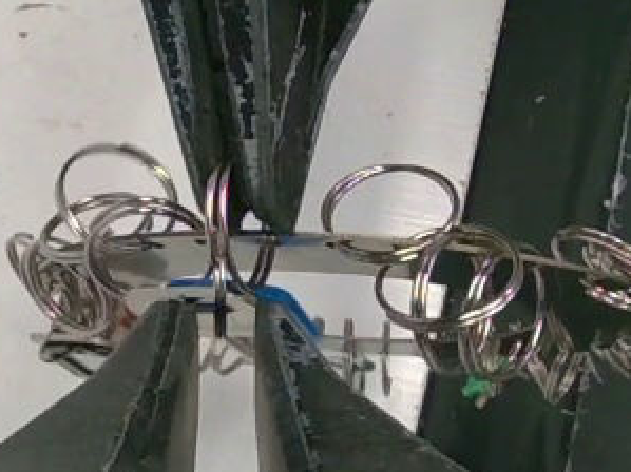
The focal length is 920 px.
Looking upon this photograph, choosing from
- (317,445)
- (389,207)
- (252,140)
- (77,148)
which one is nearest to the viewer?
(317,445)

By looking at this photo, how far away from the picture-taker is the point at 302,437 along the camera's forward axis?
0.297ft

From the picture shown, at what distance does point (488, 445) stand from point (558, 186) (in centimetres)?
11.5

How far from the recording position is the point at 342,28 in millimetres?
151

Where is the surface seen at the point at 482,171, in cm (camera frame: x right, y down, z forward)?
(7.2, -2.9, 41.0)

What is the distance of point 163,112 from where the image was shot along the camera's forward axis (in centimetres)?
43.3

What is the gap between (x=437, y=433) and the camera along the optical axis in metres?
0.388

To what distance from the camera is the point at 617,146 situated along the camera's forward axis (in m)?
0.409

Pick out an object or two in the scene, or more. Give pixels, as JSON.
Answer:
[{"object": "tiny blue-headed key", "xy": [279, 293]}, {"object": "large silvery loop-edged metal keyring", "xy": [477, 285]}]

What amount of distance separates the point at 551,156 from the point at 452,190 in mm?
50

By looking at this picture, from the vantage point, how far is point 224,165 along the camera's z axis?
13.5cm

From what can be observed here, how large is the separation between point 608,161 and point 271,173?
0.302 meters

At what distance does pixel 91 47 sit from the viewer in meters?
0.445

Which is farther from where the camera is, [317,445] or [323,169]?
[323,169]

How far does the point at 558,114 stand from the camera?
41.3 cm

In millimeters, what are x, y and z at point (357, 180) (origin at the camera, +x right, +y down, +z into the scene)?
(17, -24, 392)

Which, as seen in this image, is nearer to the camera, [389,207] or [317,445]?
[317,445]

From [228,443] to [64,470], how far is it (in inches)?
12.80
